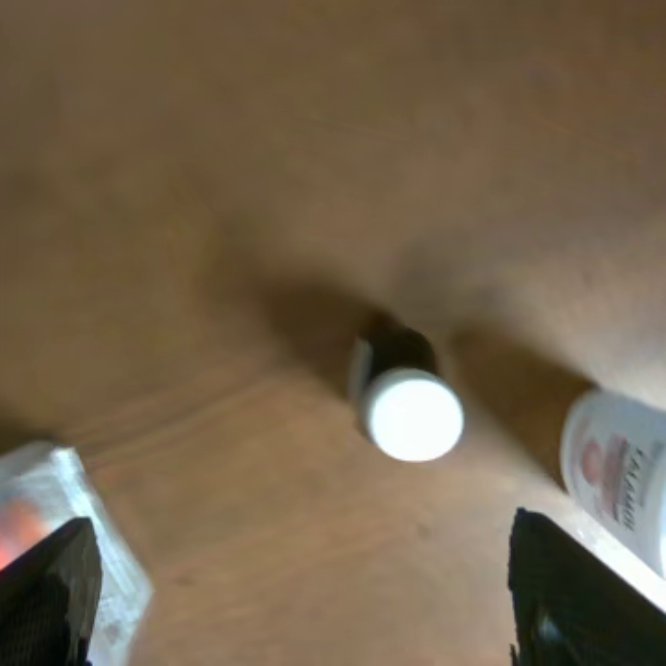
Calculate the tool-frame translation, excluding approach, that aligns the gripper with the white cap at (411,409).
right 0.04 metres, down 0.04 metres
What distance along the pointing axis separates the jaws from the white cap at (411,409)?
0.10 metres
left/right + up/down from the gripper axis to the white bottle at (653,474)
right 0.14 metres, down 0.07 metres
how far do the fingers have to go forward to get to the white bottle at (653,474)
0.11 metres
